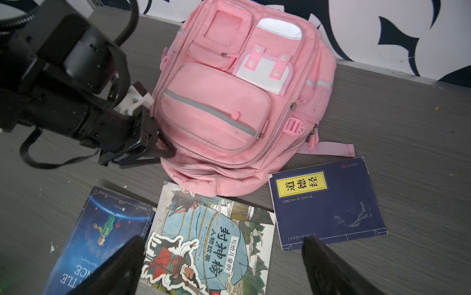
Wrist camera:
Q1. Looking at the gripper, is the navy book located at (329, 204) off to its left or its right? Format: JSON
A1. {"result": "right"}

Q2. Distance between end-effector fingertips and the illustrated book located at (211, 224) in m? Format: JSON
A2. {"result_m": 0.244}

Q3. What advance is still needed to bring the fingertips level with the navy book located at (329, 204) in m? Format: JSON
A3. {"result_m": 0.161}

